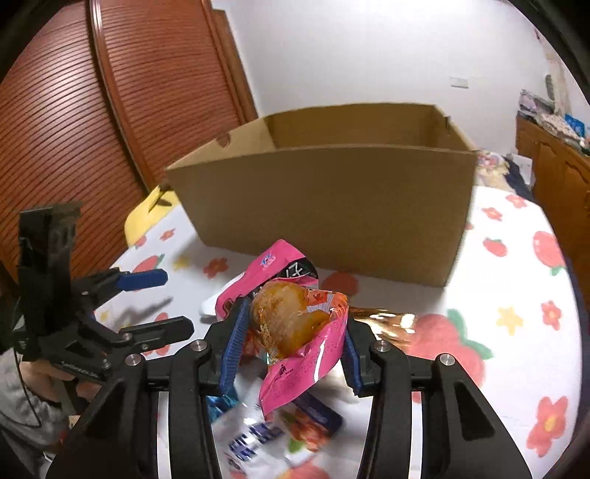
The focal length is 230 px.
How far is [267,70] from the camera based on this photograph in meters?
1.727

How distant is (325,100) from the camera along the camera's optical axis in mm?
1755

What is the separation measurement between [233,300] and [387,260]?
12.3cm

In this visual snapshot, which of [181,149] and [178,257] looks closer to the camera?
[178,257]

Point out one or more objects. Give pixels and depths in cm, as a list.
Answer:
- pink snack packet [295,324]: 8.8 cm
- open cardboard box [332,199]: 15.9 cm
- gold foil packet [387,320]: 14.4 cm

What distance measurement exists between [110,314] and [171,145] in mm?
805

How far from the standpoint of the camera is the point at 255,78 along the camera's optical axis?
182.2 cm

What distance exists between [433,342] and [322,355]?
0.383 ft

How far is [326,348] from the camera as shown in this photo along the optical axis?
7.7 centimetres

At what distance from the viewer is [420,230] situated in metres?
0.141

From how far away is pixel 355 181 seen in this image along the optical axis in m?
0.140

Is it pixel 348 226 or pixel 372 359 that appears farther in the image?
pixel 348 226

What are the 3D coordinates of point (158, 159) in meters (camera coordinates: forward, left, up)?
(0.759, 0.527, 0.340)

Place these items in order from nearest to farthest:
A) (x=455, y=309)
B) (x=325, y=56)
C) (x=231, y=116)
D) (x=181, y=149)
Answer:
(x=455, y=309)
(x=181, y=149)
(x=231, y=116)
(x=325, y=56)

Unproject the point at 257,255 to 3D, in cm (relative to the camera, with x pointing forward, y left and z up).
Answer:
(26.1, 3.7, -1.4)

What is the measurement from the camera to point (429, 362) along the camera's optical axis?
0.214ft

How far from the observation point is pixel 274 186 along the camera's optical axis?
0.174 metres

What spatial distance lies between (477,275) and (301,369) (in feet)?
0.640
